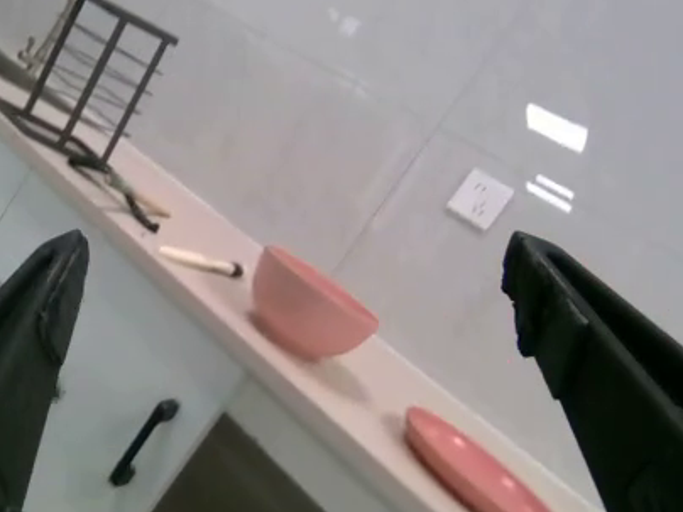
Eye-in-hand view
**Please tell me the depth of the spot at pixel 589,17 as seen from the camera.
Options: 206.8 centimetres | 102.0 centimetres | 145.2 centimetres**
102.0 centimetres

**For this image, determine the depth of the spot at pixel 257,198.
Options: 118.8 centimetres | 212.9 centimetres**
118.8 centimetres

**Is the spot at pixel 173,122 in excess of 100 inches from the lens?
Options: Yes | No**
No

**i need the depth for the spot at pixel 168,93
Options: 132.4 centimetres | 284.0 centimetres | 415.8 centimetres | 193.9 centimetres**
132.4 centimetres

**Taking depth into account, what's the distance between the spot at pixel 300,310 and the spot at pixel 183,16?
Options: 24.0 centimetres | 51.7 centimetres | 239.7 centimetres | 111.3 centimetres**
111.3 centimetres

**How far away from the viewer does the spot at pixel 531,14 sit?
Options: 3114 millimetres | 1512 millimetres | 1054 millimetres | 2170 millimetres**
1054 millimetres

